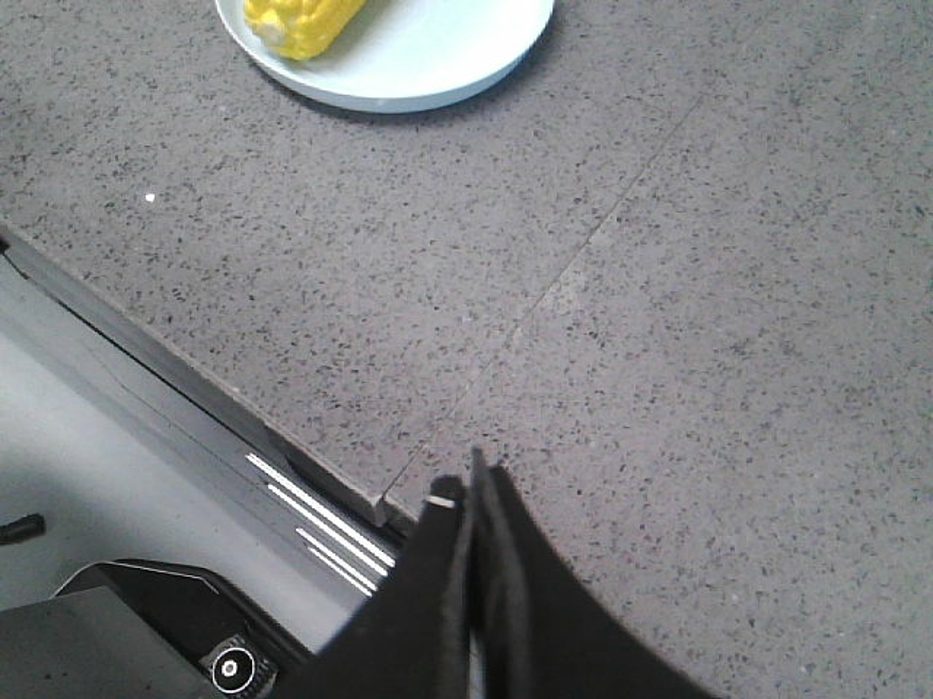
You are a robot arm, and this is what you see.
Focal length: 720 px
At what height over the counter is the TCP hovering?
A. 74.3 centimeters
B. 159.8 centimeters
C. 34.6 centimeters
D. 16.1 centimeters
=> D
